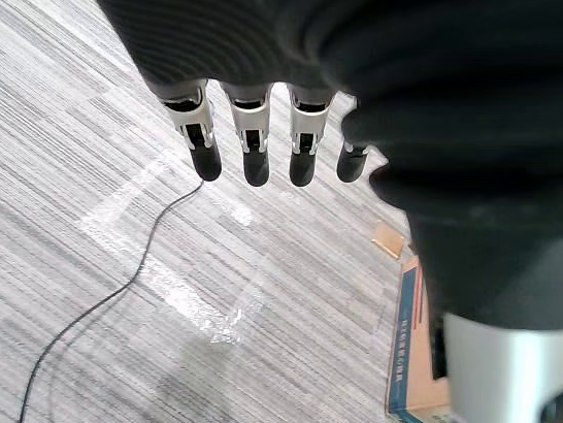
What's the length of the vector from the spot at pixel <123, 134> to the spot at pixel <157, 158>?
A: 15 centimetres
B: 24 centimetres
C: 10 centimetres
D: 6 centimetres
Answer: C
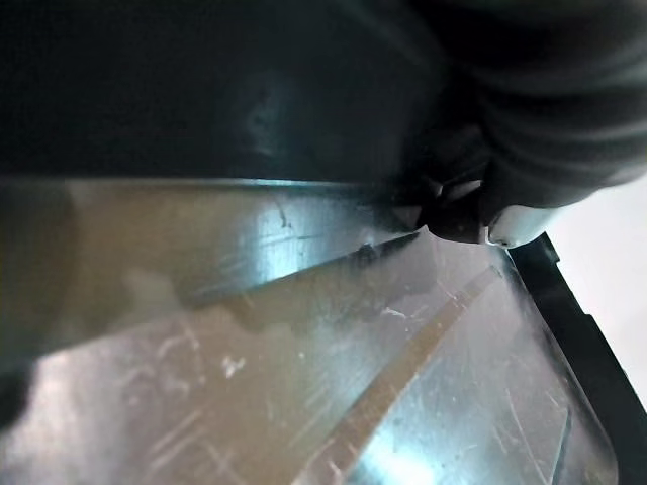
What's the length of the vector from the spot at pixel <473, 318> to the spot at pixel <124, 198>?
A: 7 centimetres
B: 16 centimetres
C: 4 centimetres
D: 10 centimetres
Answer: D
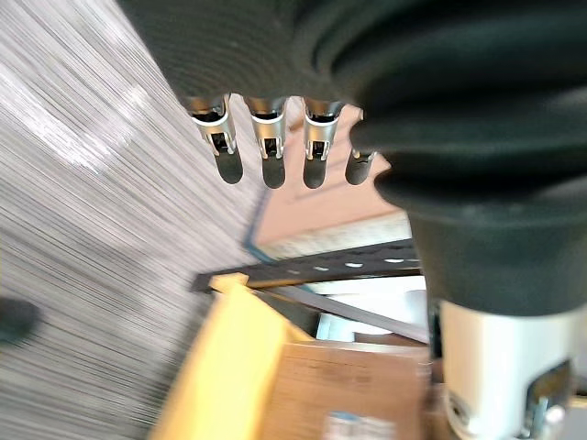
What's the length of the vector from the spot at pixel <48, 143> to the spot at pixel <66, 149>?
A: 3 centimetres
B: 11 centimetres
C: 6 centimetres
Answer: A
